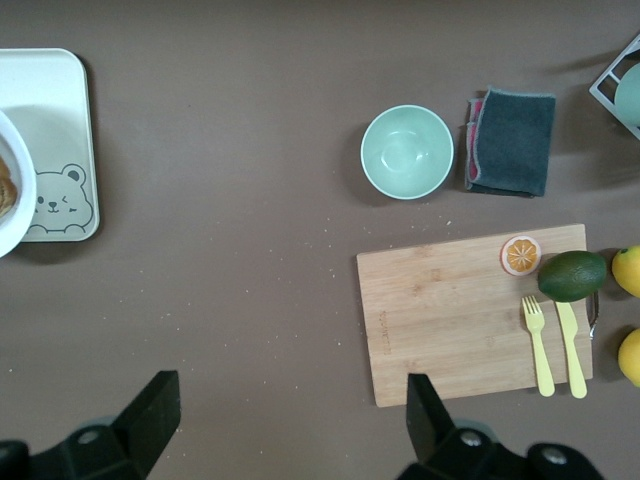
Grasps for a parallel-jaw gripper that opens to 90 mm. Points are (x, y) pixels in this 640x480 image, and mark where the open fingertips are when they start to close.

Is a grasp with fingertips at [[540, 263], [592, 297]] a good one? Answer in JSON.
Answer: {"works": true}

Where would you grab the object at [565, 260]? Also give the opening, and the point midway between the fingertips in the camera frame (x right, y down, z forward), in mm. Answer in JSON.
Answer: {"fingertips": [[557, 246], [579, 303]], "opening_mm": 87, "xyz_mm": [335, 46, 520]}

